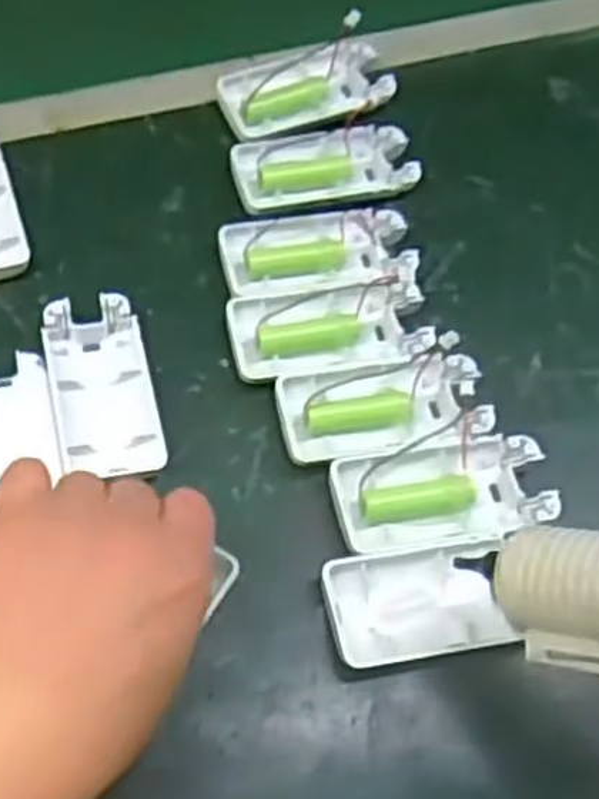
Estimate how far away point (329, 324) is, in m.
0.46
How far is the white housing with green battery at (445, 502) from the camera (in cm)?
43.3
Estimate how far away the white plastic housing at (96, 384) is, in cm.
45.3
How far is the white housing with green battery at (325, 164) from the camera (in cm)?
52.0
